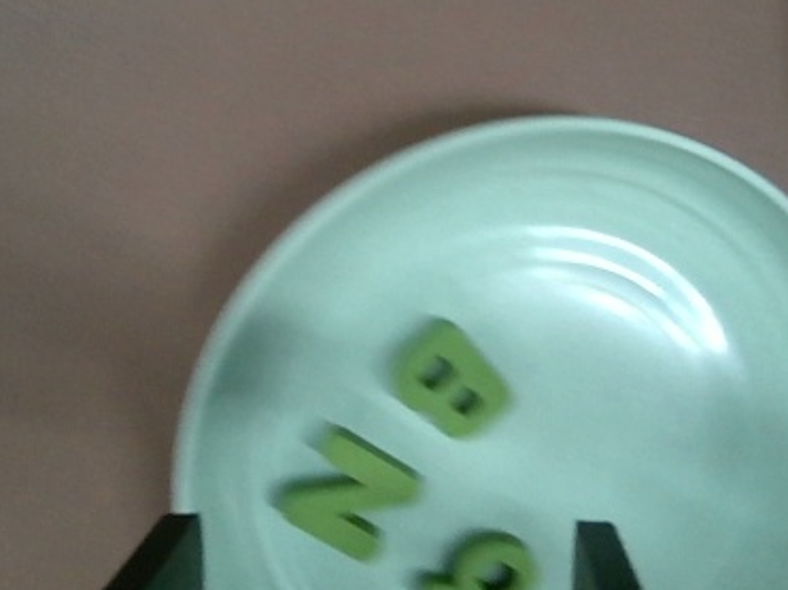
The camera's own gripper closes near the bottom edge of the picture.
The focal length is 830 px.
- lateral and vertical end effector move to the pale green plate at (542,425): 4.0 cm right, 0.8 cm up.
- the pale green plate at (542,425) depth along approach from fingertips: 7.7 cm.
